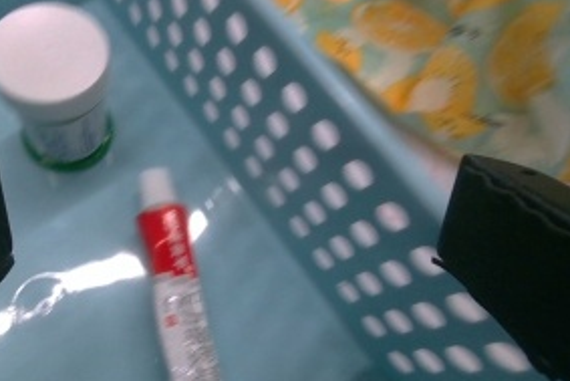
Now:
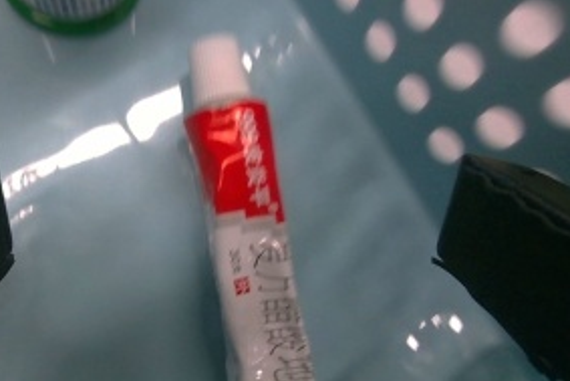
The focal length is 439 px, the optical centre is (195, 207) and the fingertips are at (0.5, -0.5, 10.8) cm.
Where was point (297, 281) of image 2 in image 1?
[209, 319]
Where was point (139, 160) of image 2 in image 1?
[108, 249]
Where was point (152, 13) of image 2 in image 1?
[118, 157]
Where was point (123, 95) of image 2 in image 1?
[99, 208]
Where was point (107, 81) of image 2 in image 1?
[88, 199]
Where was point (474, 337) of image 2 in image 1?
[350, 364]
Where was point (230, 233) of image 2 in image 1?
[162, 287]
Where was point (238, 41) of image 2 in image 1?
[170, 172]
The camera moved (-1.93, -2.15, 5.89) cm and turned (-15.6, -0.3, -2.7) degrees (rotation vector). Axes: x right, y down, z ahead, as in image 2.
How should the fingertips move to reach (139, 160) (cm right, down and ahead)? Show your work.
Same point in image 1: (108, 249)
Lens distortion: small
Corrected for the turn = (108, 249) rotated by (15.6, 0.3, 2.7) degrees = (110, 124)
Disparity in y = 124 - 160 = -36 px
Pixels from centre = 124 - 207 = -83 px
Depth = (focal length * move down - pixels from centre * move ahead) / disparity = (439 * (-2.15) - (-83) * 5.89) / (-36) = (-943.85 - (-488.87)) / (-36) = -454.98 / (-36) = 12.6 cm
Right of the camera = (x - centre x) * depth / focal length = (139 - 195) * 12.6 / 439 = -1.6 cm
Down from the camera = (y - centre y) * depth / focal length = (160 - 207) * 12.6 / 439 = -1.3 cm
From the fingertips = (right, down, depth) - fingertips = (-1.6, -1.3, 12.6) - (0.5, -0.5, 10.8) = (-2.1, -0.8, 1.8) cm
Between the fingers? no
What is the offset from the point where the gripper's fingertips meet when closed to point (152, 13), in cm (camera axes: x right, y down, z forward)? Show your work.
Same point in image 1: (118, 157)
Lens distortion: small
Corrected for the turn = (118, 157) rotated by (15.6, 0.3, 2.7) degrees = (120, 25)
Disparity in x = 120 - 152 = -32 px
Pixels from centre = 120 - 195 = -75 px
Depth = (focal length * move right - pixels from centre * move ahead) / disparity = (439 * (-1.93) - (-75) * 5.89) / (-32) = (-847.27 - (-441.75)) / (-32) = -405.52 / (-32) = 12.7 cm
Right of the camera = (x - centre x) * depth / focal length = (152 - 195) * 12.7 / 439 = -1.2 cm
Down from the camera = (y - centre y) * depth / focal length = (13 - 207) * 12.7 / 439 = -5.6 cm
From the fingertips = (right, down, depth) - fingertips = (-1.2, -5.6, 12.7) - (0.5, -0.5, 10.8) = (-1.7, -5.1, 1.9) cm
Between the fingers? no
